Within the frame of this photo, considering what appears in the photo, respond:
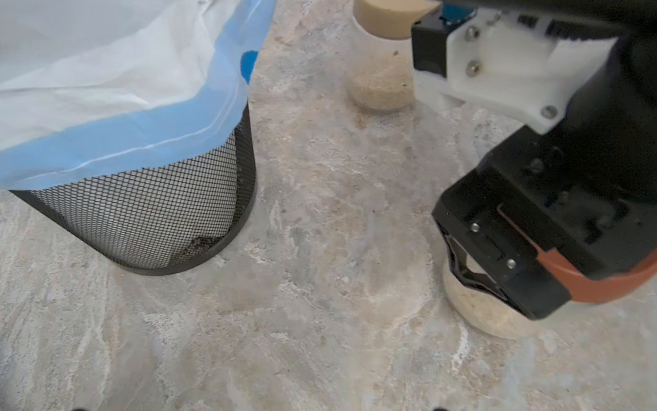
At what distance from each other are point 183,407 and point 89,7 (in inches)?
10.48

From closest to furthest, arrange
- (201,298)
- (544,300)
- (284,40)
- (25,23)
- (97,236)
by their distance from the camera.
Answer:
(25,23)
(544,300)
(97,236)
(201,298)
(284,40)

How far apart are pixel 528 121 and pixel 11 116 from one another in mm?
223

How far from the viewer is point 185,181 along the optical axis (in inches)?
9.46

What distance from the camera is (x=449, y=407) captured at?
27.1 centimetres

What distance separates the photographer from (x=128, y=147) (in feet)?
0.456

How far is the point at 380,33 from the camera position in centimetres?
34.2

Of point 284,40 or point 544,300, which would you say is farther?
point 284,40

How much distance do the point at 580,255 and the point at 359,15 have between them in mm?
269

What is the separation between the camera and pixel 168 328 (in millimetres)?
288

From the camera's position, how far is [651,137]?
146 mm

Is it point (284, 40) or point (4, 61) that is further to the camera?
point (284, 40)

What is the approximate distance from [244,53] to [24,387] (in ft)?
1.057

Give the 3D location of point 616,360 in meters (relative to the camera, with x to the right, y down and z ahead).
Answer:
(0.203, 0.106, 0.295)

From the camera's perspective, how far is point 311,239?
334 millimetres

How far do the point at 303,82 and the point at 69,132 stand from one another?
33.7cm

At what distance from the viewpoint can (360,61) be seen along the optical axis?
374 mm

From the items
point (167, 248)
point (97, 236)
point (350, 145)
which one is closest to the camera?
point (97, 236)

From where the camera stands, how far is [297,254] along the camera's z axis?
326mm

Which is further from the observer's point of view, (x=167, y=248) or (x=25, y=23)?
(x=167, y=248)

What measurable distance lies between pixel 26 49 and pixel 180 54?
5.2 centimetres

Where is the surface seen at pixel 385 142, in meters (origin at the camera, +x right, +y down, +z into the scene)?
(0.056, -0.061, 0.394)

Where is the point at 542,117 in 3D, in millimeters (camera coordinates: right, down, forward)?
(91, -36, 177)
